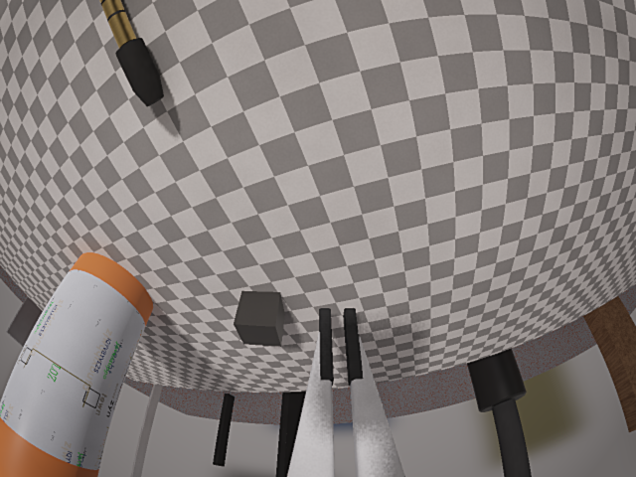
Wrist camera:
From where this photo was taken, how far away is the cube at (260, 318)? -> 11.6 cm
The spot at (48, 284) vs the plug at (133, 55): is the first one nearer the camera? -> no
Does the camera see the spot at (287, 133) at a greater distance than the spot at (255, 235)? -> no
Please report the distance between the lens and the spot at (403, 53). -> 6.0 cm
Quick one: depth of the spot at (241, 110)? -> 7.3 cm
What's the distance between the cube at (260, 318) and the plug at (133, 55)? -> 11.5 cm
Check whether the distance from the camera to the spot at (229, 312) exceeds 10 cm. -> yes
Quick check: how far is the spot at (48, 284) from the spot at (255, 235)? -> 23.0 cm
